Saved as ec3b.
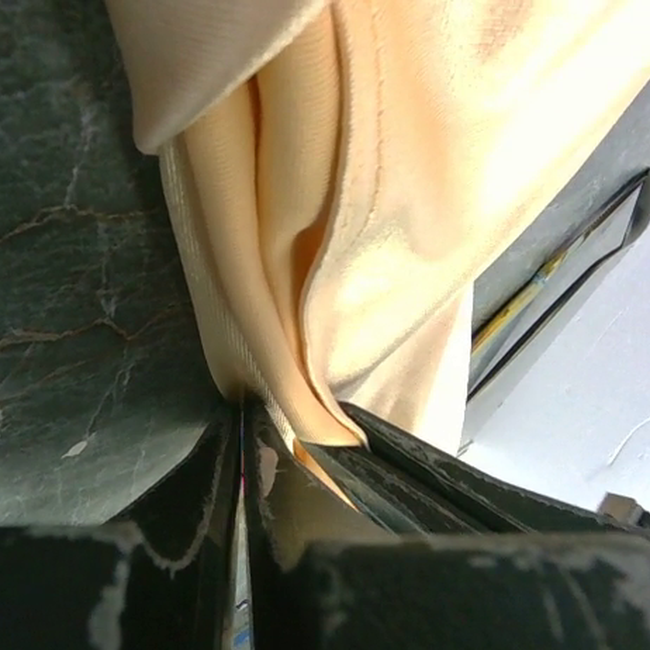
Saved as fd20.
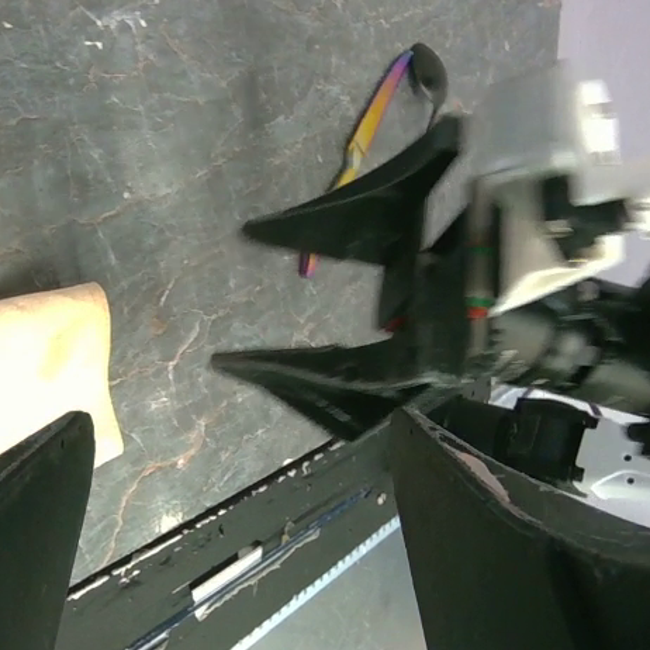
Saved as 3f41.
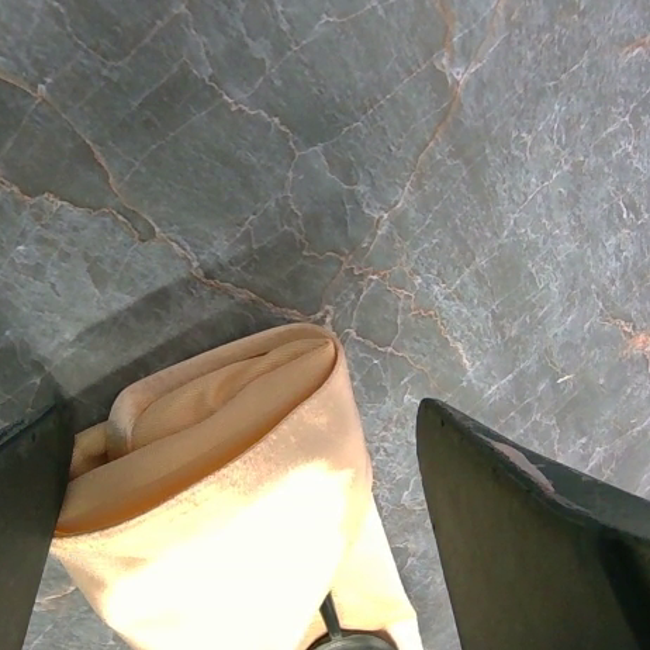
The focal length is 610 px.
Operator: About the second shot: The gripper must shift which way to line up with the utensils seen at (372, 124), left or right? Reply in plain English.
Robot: Relative to the gripper, the utensils seen at (372, 124) is on the right.
